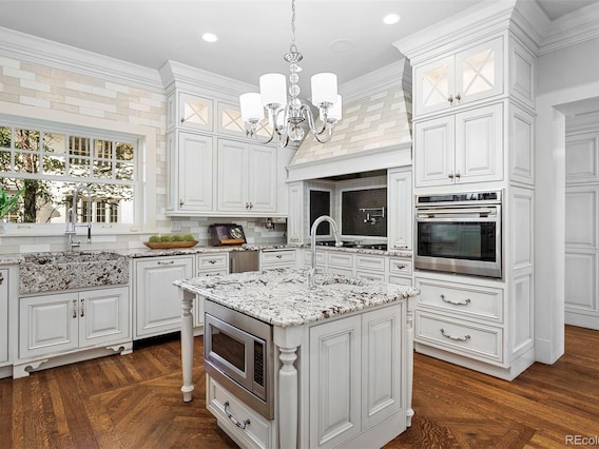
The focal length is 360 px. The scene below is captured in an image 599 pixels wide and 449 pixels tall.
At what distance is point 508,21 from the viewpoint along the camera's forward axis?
109 inches

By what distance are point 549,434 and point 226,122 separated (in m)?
4.17

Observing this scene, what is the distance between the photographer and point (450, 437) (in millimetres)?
2090

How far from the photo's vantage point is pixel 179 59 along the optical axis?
3.89m

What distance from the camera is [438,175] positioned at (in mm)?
3224

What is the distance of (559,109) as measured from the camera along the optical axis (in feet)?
10.4

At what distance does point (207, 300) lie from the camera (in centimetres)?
207

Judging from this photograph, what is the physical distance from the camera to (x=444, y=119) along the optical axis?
10.4 ft

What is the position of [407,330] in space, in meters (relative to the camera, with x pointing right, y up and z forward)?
(0.62, -0.61, 2.10)

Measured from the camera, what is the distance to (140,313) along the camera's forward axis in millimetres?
3505

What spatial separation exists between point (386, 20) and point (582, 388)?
3279 mm

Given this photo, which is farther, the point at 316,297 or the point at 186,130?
the point at 186,130

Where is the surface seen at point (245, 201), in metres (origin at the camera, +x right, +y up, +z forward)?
(-0.70, 0.29, 4.64)

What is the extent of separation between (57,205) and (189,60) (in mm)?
2061

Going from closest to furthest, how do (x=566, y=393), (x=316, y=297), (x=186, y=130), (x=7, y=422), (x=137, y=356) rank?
(x=316, y=297) → (x=7, y=422) → (x=566, y=393) → (x=137, y=356) → (x=186, y=130)

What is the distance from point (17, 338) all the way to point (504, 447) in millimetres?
3494

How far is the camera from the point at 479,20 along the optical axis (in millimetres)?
2888

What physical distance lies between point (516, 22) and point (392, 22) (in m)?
0.94

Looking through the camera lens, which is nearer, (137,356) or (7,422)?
(7,422)

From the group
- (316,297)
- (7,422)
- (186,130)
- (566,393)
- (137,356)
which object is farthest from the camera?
(186,130)

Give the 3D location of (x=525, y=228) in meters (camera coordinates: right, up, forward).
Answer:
(1.91, -0.03, 3.08)

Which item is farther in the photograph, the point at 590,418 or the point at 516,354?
the point at 516,354

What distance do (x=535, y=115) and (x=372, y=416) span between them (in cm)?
288
